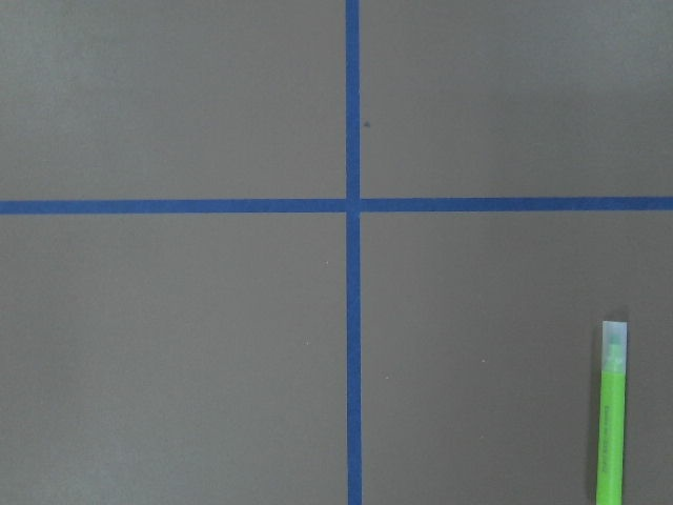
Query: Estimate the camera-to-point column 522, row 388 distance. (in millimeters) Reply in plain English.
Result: The depth is 354 mm.
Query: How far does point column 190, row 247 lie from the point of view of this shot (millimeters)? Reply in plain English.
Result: It's roughly 359 mm from the lens.
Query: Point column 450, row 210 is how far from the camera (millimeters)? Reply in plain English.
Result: Point column 450, row 210 sits about 358 mm away.
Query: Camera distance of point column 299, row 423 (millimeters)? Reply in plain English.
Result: That's 355 mm.
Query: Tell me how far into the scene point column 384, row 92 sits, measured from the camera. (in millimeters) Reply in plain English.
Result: Roughly 361 mm.
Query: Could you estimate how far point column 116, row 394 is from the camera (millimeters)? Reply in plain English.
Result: It's roughly 357 mm from the lens.
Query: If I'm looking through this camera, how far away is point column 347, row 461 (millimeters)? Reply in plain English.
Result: Depth: 354 mm.
